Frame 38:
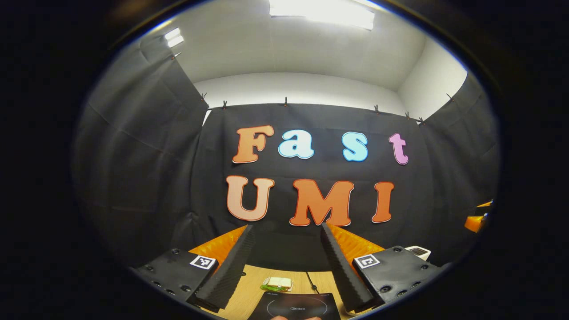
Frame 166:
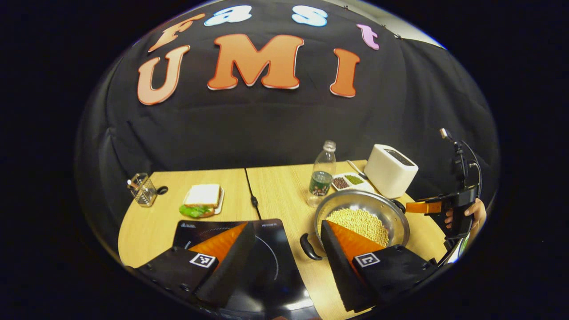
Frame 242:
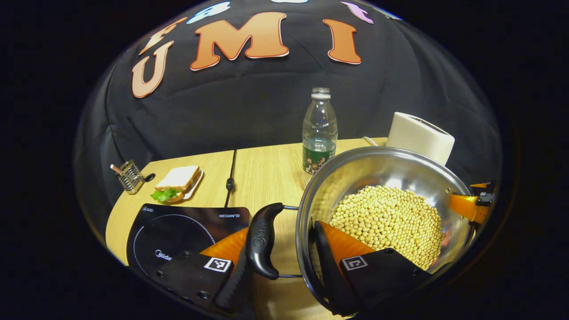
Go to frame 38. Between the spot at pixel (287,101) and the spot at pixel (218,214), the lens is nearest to the spot at pixel (218,214).
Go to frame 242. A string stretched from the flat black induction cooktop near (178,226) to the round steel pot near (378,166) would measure thirty-four centimetres.
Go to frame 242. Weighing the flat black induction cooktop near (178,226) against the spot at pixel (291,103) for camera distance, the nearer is the flat black induction cooktop near (178,226).
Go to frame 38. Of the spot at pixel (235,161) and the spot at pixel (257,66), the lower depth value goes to the spot at pixel (235,161).
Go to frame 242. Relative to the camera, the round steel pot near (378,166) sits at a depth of nineteen centimetres.
